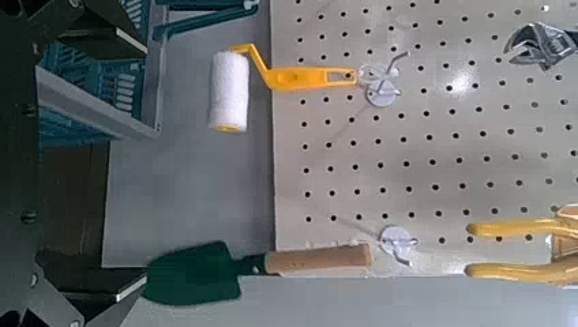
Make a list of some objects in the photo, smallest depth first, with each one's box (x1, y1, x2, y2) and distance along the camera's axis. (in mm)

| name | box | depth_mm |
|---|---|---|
| yellow handled pliers | [465, 204, 578, 286] | 230 |
| metal adjustable wrench | [504, 22, 578, 71] | 251 |
| white paint roller | [209, 52, 249, 132] | 301 |
| teal plastic crate | [40, 0, 150, 147] | 327 |
| beige pegboard | [271, 0, 578, 277] | 333 |

